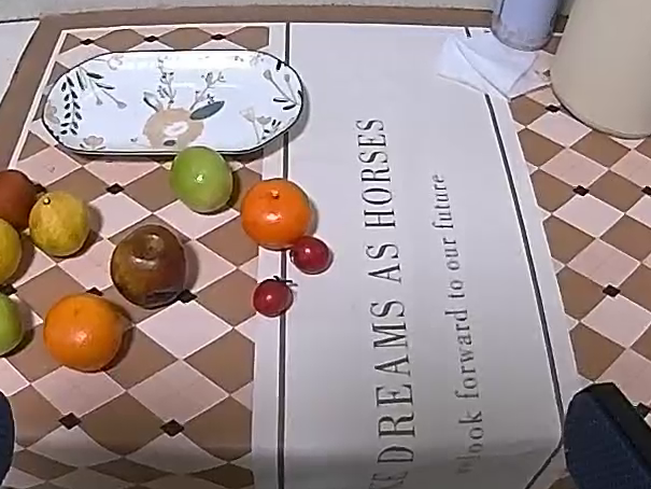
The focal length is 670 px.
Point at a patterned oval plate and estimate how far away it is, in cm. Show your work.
Location: (145, 100)
Edge pixels: (44, 102), (303, 102)
Apparent size = 303 - 44 = 259 px
Physical size ~ 28.5 cm
Distance from the camera = focal length * physical size / apparent size = 670 * 28.5 / 259 = 73.7 cm
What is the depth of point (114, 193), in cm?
64.5
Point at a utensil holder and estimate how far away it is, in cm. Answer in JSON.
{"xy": [636, 27], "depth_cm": 59.0}
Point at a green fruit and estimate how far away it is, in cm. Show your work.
Location: (199, 172)
Edge pixels: (178, 155), (226, 203)
Apparent size = sqrt((226 - 178)**2 + (203 - 155)**2) = 68 px
Physical size ~ 6.4 cm
Distance from the camera = focal length * physical size / apparent size = 670 * 6.4 / 68 = 63.1 cm
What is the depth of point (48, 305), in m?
0.563
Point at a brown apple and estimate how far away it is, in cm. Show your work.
Location: (145, 270)
Edge pixels: (149, 223), (149, 307)
Apparent size = 307 - 223 = 84 px
Physical size ~ 7.0 cm
Distance from the camera = focal length * physical size / apparent size = 670 * 7.0 / 84 = 55.8 cm
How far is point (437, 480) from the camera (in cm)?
51.9
